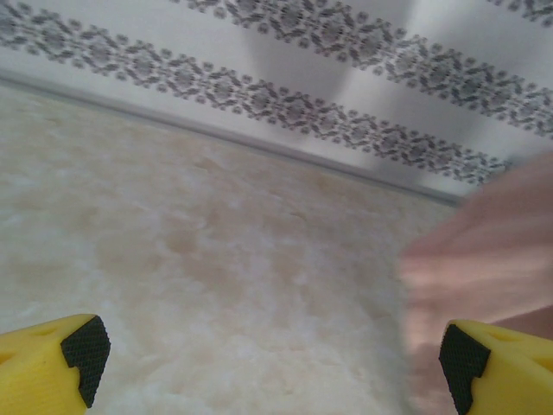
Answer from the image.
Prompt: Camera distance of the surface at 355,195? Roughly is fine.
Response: 58 centimeters

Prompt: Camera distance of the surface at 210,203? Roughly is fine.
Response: 46 centimeters

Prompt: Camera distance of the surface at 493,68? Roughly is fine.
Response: 50 centimeters

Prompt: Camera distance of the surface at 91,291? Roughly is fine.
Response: 34 centimeters

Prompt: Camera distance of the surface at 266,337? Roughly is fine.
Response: 37 centimeters

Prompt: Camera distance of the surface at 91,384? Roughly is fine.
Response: 9 centimeters

